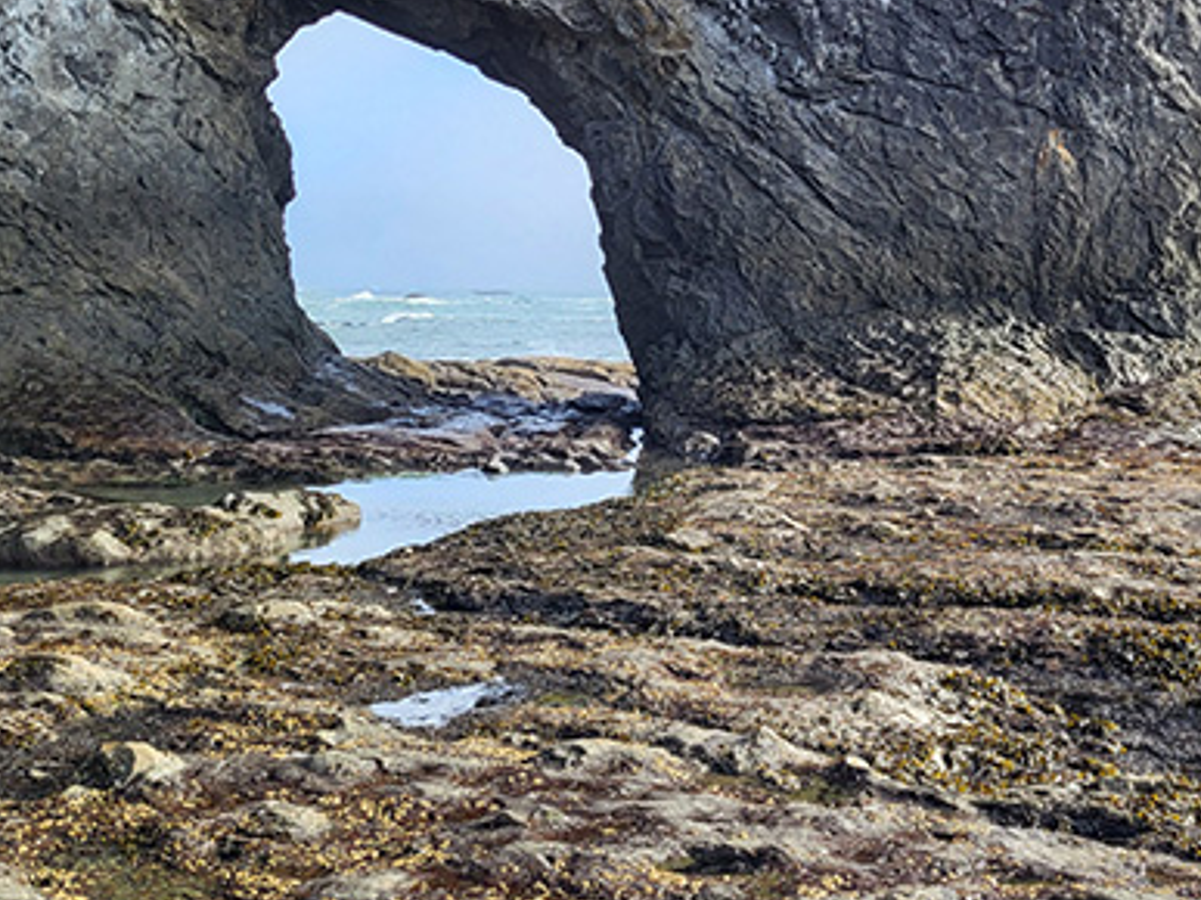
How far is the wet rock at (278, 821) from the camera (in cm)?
552.2
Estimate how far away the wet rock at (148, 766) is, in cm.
623.9
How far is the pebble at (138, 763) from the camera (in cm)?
623.9
